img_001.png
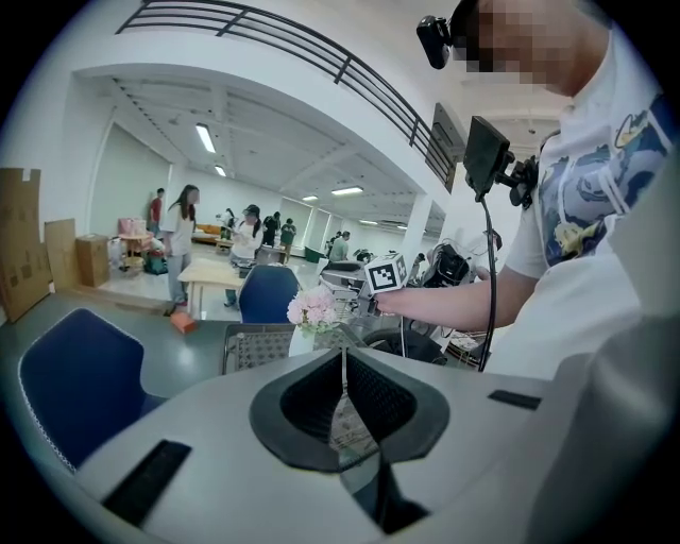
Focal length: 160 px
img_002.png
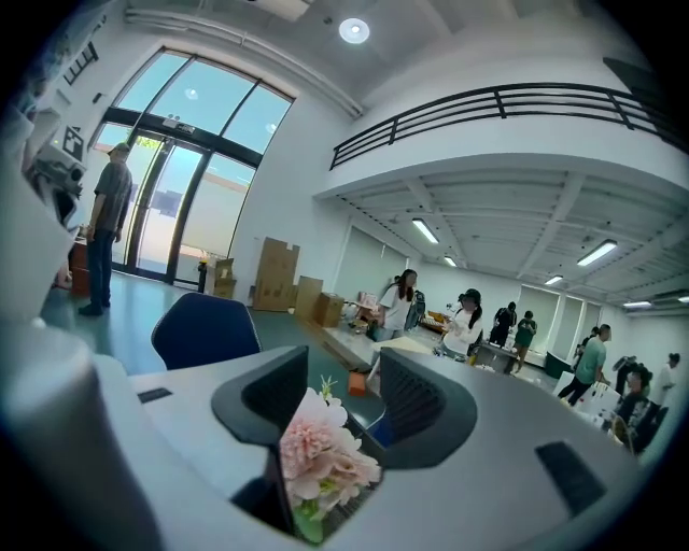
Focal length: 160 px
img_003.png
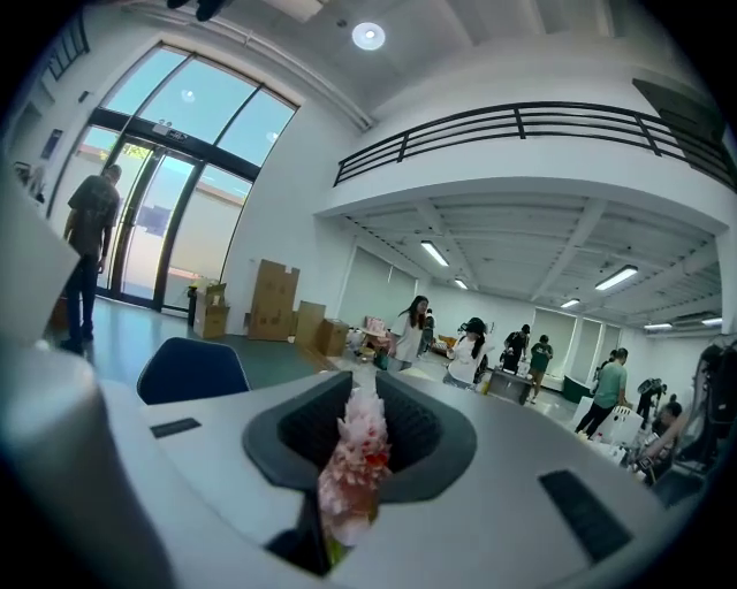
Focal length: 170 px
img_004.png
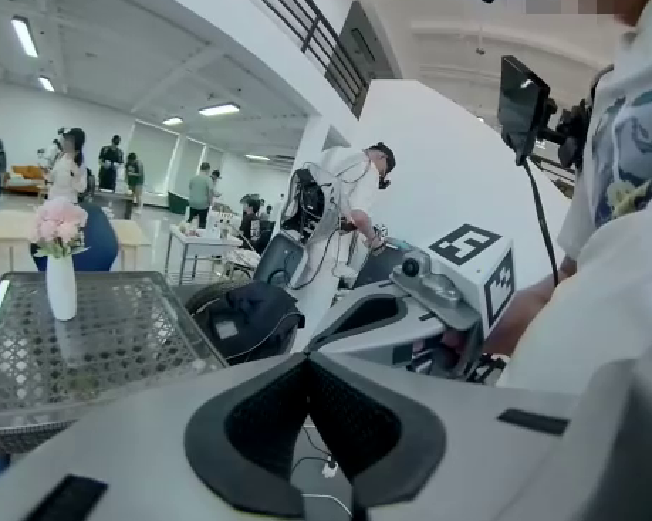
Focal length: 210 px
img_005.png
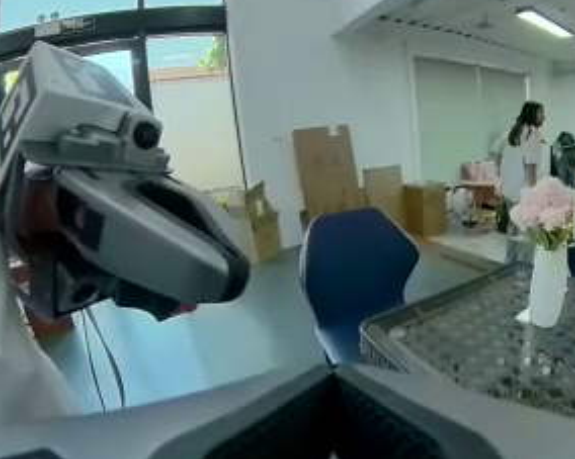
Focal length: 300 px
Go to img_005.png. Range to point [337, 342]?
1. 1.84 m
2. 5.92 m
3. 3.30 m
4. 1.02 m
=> 4.
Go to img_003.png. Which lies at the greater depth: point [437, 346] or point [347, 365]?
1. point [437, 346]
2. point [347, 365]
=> 1.
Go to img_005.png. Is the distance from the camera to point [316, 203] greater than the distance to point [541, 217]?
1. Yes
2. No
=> 1.
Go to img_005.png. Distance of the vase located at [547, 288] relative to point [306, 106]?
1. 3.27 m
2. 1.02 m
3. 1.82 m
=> 1.
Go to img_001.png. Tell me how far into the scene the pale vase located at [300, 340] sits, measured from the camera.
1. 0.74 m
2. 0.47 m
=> 2.
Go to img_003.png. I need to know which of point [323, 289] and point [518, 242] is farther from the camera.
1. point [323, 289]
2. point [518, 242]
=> 1.
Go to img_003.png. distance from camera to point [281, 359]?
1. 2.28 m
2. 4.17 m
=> 1.
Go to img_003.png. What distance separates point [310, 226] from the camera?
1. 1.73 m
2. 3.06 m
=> 2.
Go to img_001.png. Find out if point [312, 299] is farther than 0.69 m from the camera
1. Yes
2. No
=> 2.
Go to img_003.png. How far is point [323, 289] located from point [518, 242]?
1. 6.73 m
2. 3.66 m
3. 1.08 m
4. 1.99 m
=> 2.
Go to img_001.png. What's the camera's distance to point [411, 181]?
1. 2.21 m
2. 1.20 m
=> 1.
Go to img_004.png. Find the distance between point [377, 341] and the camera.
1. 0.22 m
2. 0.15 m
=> 2.
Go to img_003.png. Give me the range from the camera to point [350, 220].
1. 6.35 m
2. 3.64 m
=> 2.
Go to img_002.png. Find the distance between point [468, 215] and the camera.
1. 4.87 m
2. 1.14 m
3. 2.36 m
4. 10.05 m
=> 3.
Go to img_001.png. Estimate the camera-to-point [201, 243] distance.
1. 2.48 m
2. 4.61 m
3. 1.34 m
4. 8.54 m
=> 2.
